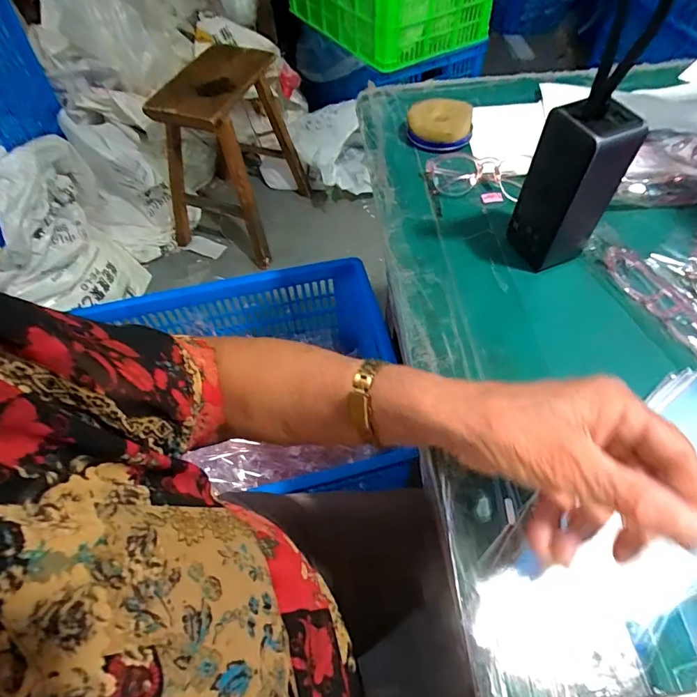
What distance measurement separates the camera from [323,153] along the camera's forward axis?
1.48 metres

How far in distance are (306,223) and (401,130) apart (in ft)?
3.83

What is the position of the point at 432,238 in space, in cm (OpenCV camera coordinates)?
(8.1, -10.7, 43.4)

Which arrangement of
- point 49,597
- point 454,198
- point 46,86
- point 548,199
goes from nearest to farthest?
point 49,597, point 548,199, point 454,198, point 46,86

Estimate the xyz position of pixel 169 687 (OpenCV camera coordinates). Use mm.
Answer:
(-84, 160, 212)

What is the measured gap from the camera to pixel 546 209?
37.2 centimetres

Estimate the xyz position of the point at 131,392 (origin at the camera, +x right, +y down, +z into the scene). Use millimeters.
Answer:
(-125, 25, 258)

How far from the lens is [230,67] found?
122.1 centimetres

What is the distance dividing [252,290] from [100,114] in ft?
2.58

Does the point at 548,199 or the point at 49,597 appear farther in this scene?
the point at 548,199

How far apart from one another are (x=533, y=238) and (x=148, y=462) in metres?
0.35

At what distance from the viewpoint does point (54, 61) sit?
51.79 inches

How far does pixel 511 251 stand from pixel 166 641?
39.2 centimetres

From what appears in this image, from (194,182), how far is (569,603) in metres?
1.67

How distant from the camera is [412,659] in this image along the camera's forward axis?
0.51m

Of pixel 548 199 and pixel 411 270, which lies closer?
pixel 548 199

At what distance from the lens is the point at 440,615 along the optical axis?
20.71 inches

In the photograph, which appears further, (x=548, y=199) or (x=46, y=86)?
(x=46, y=86)

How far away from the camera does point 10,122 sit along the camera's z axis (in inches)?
43.91

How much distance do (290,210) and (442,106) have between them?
1.24 meters

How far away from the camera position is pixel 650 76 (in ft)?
1.90

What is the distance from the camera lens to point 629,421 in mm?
217

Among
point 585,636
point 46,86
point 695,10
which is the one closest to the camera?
point 585,636
